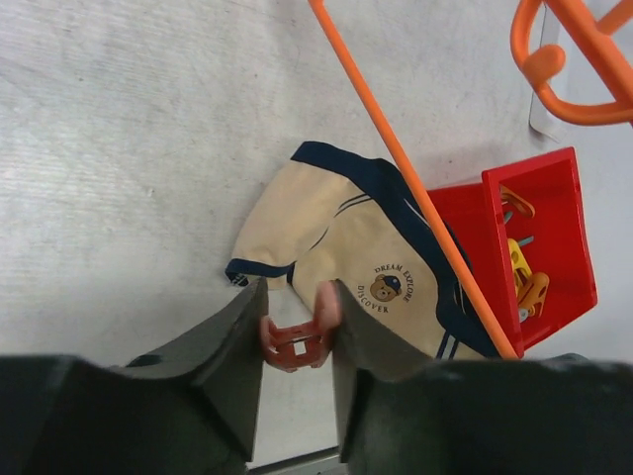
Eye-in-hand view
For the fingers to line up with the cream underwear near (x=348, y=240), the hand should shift 3 cm right.
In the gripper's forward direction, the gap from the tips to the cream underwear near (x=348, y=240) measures 8 cm.
